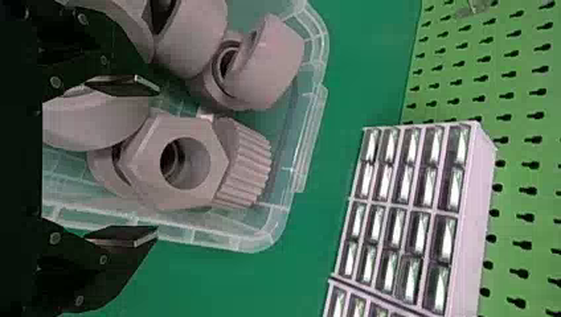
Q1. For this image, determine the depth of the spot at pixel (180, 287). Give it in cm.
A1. 38.1 centimeters

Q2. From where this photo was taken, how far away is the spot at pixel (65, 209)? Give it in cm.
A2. 18.2 centimeters

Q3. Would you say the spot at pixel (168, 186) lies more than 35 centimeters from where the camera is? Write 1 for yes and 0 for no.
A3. 0

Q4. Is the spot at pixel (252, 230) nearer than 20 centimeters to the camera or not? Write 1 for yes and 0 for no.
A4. 0

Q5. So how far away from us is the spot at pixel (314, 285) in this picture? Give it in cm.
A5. 55.7 centimeters

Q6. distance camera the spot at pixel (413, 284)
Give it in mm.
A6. 465 millimeters

